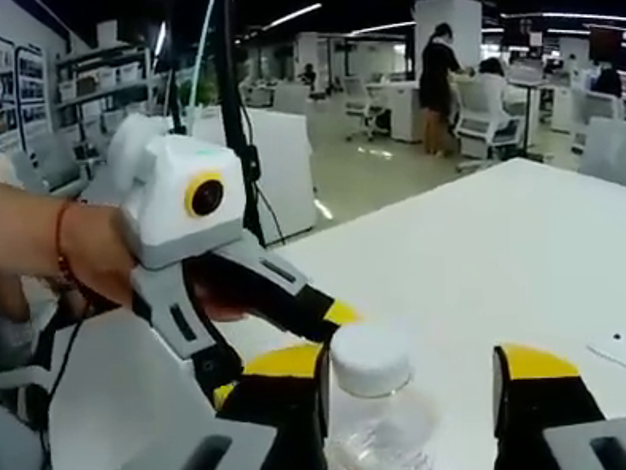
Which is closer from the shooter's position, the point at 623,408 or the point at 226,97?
the point at 623,408

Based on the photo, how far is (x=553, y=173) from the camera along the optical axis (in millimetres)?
704

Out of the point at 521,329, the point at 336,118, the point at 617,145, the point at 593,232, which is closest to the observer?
the point at 521,329

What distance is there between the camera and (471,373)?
284mm

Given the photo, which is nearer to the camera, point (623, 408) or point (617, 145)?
point (623, 408)

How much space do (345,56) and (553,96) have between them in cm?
341.2

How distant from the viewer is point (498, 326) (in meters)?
0.328

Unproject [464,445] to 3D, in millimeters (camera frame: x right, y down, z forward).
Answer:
(110, 182, 219)

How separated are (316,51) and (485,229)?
5.246 metres

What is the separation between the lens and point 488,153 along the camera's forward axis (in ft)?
8.970

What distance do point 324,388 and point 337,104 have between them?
17.272 feet

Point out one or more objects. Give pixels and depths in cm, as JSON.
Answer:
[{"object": "bottle", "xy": [377, 418], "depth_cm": 12.9}]

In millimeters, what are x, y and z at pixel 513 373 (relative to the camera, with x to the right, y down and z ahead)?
(53, 41, 76)

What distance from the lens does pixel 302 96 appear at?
2596mm

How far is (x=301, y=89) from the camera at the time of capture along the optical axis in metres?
2.656

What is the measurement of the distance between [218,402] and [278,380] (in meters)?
0.072

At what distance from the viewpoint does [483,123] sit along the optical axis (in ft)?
8.097

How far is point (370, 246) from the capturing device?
53.4cm
